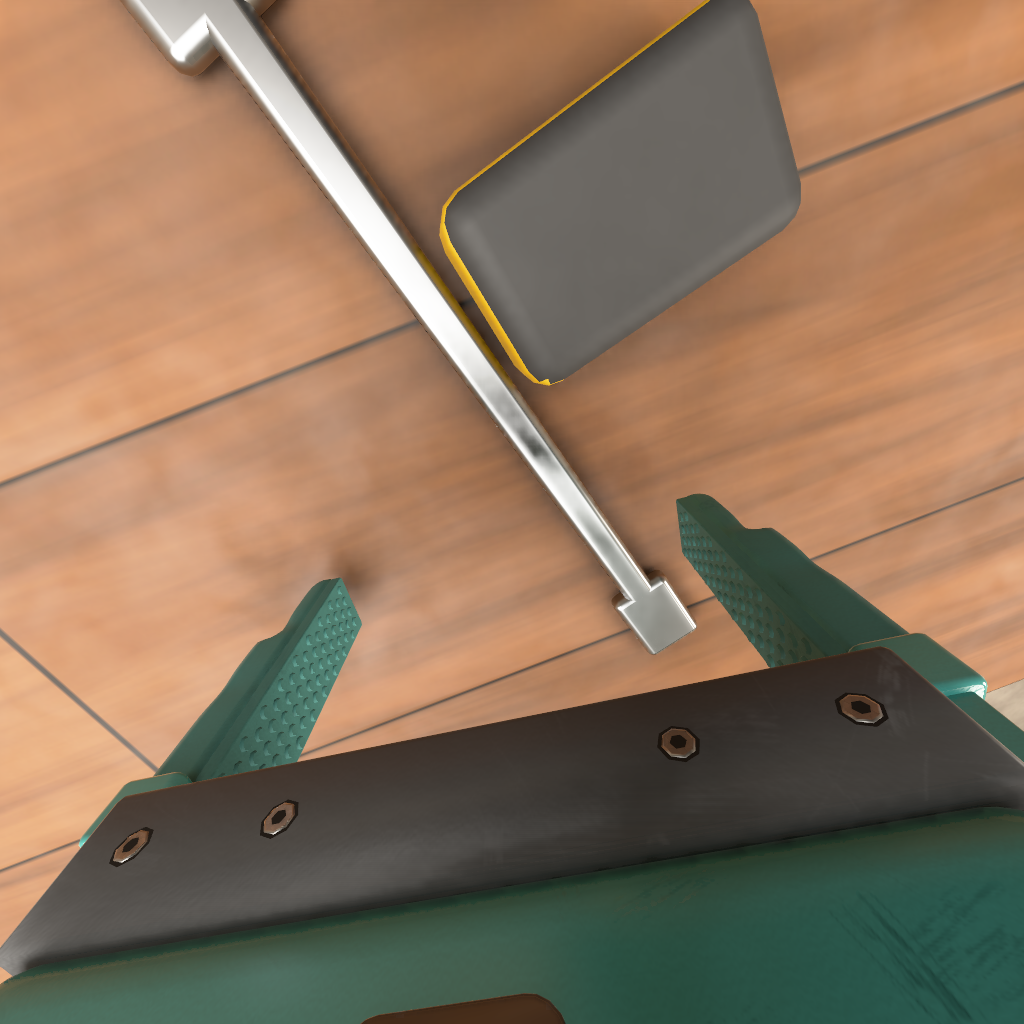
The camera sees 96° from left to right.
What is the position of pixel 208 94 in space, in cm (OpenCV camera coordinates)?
(-7.1, -9.7, 10.6)

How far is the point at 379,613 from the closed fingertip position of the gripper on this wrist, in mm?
57

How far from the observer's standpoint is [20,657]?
6.20 inches

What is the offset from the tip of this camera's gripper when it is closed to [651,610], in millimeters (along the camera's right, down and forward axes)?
(56, 22, 29)

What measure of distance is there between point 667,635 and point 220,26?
0.218 metres

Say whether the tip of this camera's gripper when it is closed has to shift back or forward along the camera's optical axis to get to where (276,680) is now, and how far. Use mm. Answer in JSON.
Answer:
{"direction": "back", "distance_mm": 43}

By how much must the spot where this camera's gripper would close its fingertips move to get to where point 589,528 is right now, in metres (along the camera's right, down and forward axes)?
(0.028, -0.012, 0.009)

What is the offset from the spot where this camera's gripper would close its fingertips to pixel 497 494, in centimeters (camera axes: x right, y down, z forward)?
(-0.5, -2.3, 0.7)

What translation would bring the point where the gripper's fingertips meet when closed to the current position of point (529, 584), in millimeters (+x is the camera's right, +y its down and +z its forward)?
(7, 11, 25)

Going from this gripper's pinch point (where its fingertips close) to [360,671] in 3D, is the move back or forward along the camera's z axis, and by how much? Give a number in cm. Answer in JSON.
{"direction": "forward", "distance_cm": 3.0}

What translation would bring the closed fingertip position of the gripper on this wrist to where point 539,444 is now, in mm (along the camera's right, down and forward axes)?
(9, -39, -6)

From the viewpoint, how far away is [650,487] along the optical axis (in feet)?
0.548

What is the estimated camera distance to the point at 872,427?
0.171m

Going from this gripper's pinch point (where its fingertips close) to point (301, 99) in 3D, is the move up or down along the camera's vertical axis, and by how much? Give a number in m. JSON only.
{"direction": "up", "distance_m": 0.110}

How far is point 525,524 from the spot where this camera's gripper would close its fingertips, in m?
0.020

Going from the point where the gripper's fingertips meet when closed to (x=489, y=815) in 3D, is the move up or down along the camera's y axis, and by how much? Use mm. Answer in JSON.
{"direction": "down", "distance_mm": 17}

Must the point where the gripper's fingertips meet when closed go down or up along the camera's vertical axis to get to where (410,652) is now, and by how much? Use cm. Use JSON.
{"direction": "down", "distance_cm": 3.8}

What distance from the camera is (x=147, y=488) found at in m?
0.141
